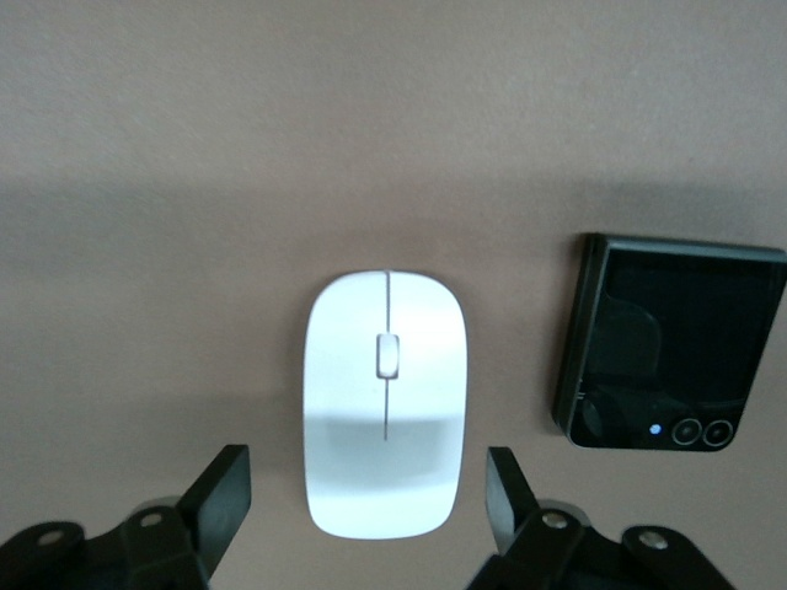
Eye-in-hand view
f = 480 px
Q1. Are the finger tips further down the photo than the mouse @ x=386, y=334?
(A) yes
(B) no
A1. (A) yes

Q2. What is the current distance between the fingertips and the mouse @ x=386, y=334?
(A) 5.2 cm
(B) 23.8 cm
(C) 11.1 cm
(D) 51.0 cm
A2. (A) 5.2 cm

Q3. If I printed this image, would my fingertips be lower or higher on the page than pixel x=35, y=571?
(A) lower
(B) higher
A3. (B) higher

